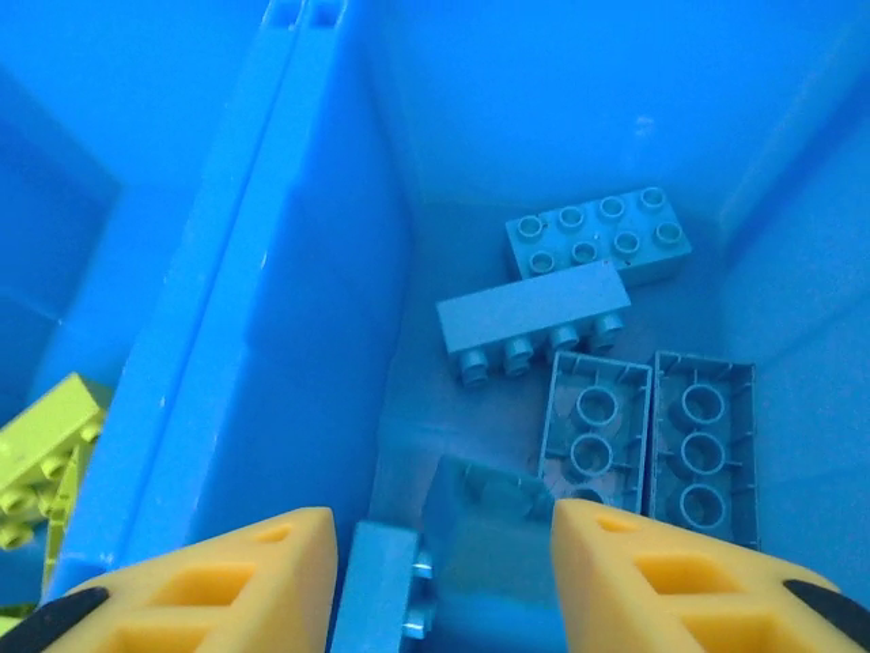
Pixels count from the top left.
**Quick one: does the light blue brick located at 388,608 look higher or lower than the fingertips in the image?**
lower

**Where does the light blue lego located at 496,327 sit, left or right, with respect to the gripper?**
right

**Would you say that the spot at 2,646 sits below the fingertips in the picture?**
yes

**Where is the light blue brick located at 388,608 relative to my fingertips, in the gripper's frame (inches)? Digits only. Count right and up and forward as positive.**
(-0.6, -2.4, +1.2)

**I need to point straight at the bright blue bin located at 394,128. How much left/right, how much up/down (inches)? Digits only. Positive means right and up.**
(-0.6, +2.2)

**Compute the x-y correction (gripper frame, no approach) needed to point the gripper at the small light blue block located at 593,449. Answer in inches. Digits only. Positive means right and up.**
(+2.0, -1.5)

